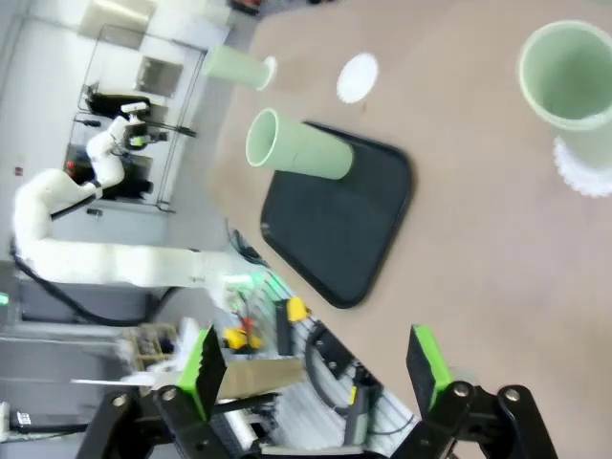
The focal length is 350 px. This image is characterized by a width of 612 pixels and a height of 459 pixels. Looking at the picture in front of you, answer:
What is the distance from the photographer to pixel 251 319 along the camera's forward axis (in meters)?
1.016

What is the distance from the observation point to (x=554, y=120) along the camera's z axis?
18.6 cm

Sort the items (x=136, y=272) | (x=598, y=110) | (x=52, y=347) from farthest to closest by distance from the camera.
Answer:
(x=52, y=347)
(x=136, y=272)
(x=598, y=110)

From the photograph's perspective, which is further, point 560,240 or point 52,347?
point 52,347

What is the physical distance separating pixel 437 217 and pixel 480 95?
17.4cm

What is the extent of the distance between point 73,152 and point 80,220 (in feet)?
2.683

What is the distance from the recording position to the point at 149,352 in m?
3.075

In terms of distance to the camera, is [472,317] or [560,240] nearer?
[560,240]

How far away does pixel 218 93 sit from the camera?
3.360 m

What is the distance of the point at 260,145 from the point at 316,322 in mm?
434

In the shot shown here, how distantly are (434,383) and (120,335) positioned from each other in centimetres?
369.2

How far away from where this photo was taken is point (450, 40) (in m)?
0.422

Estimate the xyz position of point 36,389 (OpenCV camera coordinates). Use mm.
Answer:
(-2588, 1418, 2313)

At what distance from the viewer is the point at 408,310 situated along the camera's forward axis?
45.6cm

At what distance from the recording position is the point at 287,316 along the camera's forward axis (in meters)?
0.879

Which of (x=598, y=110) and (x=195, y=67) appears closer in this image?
(x=598, y=110)

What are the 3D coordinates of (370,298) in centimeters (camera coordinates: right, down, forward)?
(8.9, 8.9, 50.8)

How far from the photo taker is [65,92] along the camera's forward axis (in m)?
2.908

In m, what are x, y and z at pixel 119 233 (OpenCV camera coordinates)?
(-2.366, -0.070, 3.840)

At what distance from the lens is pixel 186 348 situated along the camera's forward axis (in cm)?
124.8

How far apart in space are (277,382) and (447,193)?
59.1cm

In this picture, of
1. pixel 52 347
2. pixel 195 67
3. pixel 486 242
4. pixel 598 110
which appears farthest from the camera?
pixel 195 67

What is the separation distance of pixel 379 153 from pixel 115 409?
49.4 centimetres
